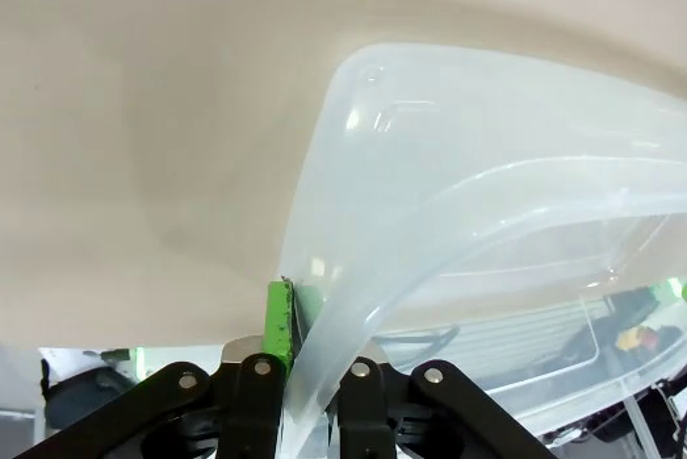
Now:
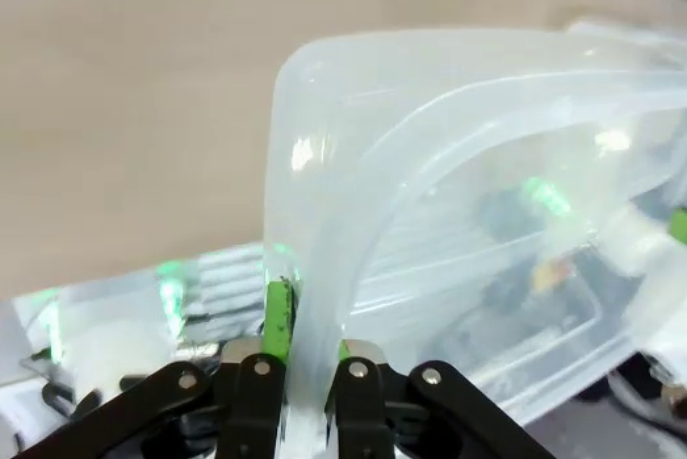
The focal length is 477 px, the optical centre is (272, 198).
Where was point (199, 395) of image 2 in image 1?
on the gripper
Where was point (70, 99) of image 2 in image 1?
[291, 138]
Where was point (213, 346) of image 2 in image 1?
hidden
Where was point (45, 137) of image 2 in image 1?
[230, 184]
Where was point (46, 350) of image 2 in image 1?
[123, 356]
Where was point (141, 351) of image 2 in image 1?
hidden
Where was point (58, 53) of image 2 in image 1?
[297, 64]
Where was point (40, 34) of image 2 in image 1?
[274, 25]
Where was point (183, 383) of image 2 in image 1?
on the gripper
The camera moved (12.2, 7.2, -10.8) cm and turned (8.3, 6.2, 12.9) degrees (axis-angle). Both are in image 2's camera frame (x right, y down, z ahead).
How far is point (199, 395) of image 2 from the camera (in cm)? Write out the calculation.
Match in image 1: it moves with the camera, so can't triangulate
Depth ≈ 9.9 cm
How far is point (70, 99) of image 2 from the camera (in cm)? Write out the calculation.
Match in image 1: (291, 138)
Lens distortion: too large to triangulate
Depth ≈ 30.0 cm
